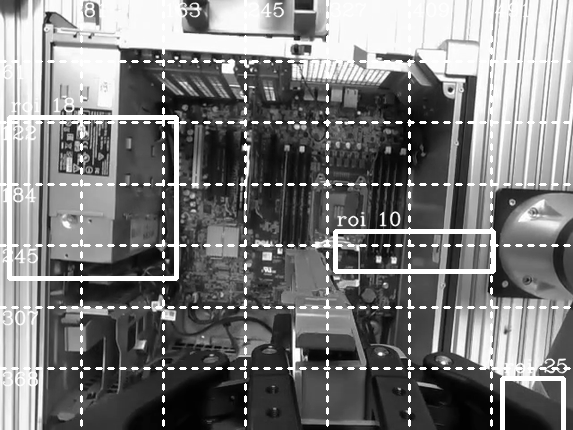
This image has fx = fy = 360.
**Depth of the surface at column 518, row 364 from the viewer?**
The surface at column 518, row 364 lies at roughly 0.539 meters from the camera.

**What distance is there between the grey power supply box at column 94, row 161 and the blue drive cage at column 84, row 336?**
The Euclidean distance from the grey power supply box at column 94, row 161 to the blue drive cage at column 84, row 336 measures 0.182 meters.

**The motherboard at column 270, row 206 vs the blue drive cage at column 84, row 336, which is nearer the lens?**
Of the motherboard at column 270, row 206 and the blue drive cage at column 84, row 336, the camera is closer to the blue drive cage.

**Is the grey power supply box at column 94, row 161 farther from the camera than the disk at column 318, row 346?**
yes

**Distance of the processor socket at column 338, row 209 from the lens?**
The z-distance from the camera to the processor socket at column 338, row 209 is 0.501 meters.

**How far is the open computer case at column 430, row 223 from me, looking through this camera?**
The distance from the camera to the open computer case at column 430, row 223 is 0.409 meters.

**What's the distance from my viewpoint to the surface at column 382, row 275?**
In camera coordinates, the surface at column 382, row 275 has a depth of 0.509 meters.

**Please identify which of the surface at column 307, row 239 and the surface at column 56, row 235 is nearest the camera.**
In this photo, of the surface at column 307, row 239 and the surface at column 56, row 235, the one closer to the camera is the surface at column 56, row 235.

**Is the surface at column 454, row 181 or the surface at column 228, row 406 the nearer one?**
From the camera's viewpoint, the closer of the surface at column 454, row 181 and the surface at column 228, row 406 is the surface at column 228, row 406.

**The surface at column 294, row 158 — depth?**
The camera is separated from the surface at column 294, row 158 by 0.494 meters.

